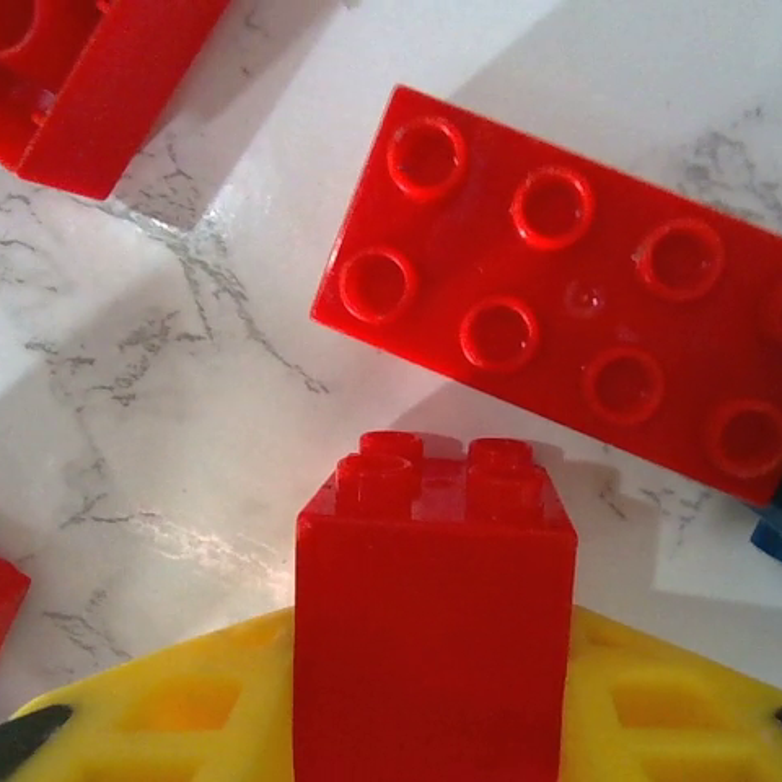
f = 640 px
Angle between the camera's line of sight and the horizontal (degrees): 79 deg
